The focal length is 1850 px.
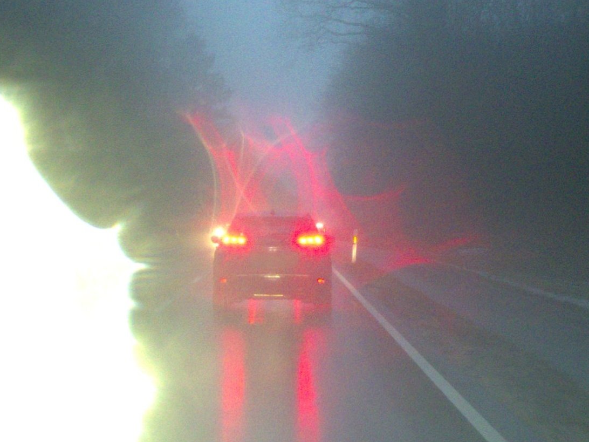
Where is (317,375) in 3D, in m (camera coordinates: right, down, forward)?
(0.32, 2.15, 25.95)

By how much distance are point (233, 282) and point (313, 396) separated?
1.96 metres

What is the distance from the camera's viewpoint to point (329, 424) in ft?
84.9

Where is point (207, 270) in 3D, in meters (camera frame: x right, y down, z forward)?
(-1.22, 0.68, 25.97)

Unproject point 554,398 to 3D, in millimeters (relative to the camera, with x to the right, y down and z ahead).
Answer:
(2243, 1514, 15893)

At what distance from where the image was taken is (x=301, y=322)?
26138 mm

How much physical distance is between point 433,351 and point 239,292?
6.12 metres

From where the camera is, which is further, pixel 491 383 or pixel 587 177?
pixel 587 177

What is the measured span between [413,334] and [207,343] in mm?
3874

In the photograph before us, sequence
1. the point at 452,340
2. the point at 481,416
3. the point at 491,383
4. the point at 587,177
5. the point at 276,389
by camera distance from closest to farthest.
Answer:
the point at 481,416
the point at 491,383
the point at 452,340
the point at 276,389
the point at 587,177

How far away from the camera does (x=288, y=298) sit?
26.1m

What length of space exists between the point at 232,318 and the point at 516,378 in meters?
9.20

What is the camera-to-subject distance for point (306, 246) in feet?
85.2

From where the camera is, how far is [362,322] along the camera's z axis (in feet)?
85.2

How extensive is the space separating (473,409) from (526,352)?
24.2ft

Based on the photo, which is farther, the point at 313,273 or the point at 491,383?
the point at 313,273

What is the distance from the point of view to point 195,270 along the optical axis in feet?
85.3

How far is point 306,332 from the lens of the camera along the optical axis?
85.4 feet

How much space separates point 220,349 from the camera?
25972 millimetres

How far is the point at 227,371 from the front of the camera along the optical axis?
25888 mm

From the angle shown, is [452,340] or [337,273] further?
[337,273]

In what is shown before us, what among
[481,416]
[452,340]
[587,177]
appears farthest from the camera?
[587,177]

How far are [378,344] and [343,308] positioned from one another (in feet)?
2.35
